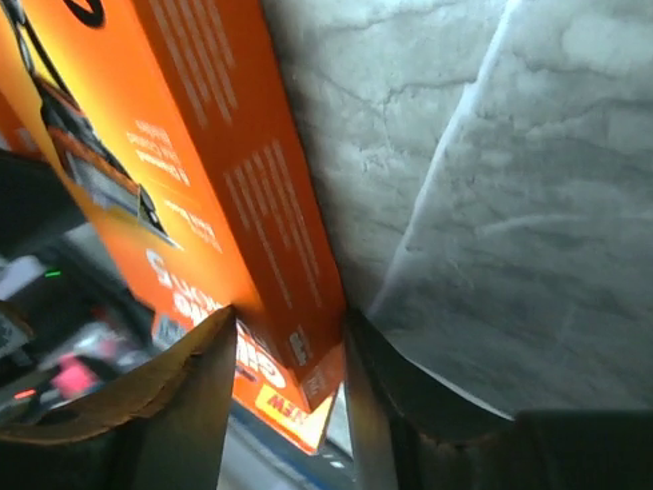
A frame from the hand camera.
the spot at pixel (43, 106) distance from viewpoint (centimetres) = 15
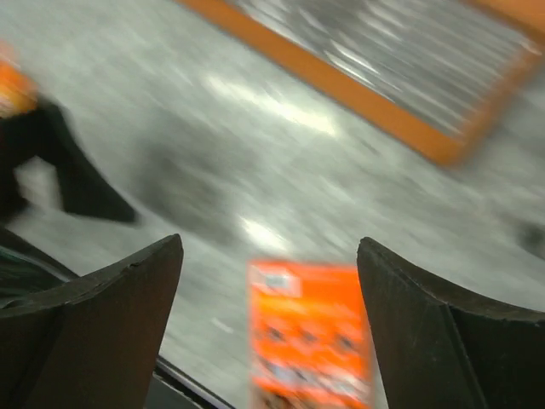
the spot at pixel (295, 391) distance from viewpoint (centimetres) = 29
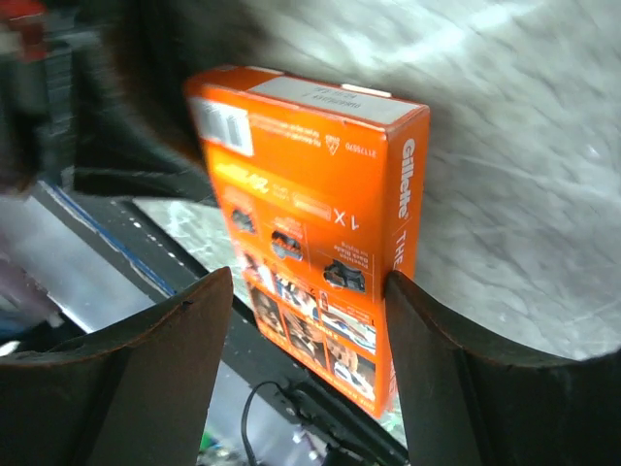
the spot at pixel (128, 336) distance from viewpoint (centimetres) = 8
